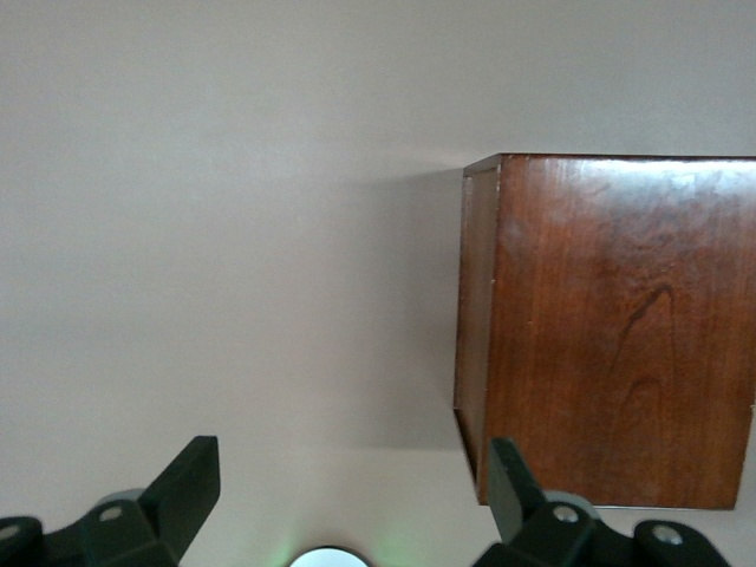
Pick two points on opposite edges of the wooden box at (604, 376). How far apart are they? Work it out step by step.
True size ≈ 33.9 cm
Endpoints: (602, 505), (608, 155)
Size in the image = sqrt((608 - 602)^2 + (505 - 155)^2) = 350 px
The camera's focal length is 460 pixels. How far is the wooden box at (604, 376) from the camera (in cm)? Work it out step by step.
Depth = focal length * true size / size in the image = 460 * 33.9 / 350 = 44.6 cm
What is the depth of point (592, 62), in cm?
57.3
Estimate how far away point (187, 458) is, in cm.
13.1
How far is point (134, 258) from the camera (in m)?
0.637
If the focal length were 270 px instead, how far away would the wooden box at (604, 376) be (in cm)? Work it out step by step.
Depth = focal length * true size / size in the image = 270 * 33.9 / 350 = 26.2 cm
